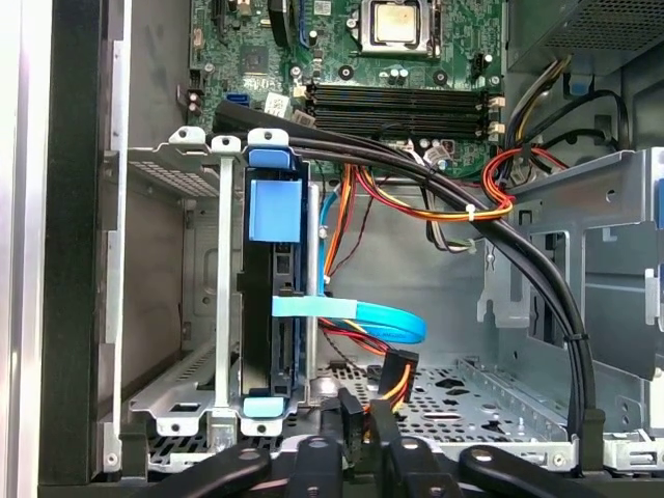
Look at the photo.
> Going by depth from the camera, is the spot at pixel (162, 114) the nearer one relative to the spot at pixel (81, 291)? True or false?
False.
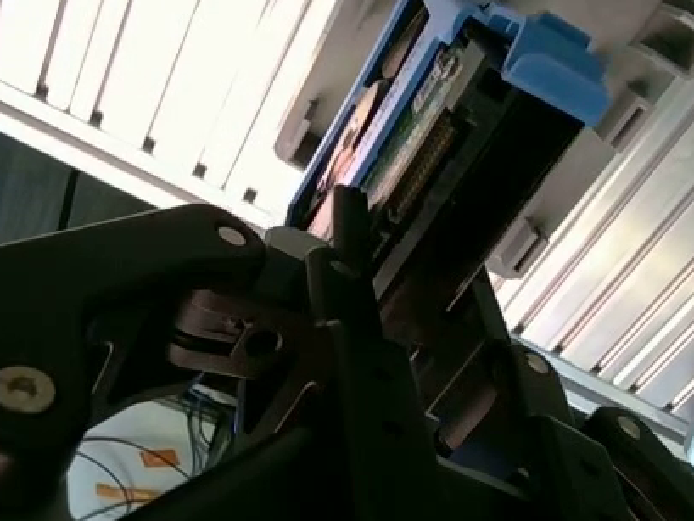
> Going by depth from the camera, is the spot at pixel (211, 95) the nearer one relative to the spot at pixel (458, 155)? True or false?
False.
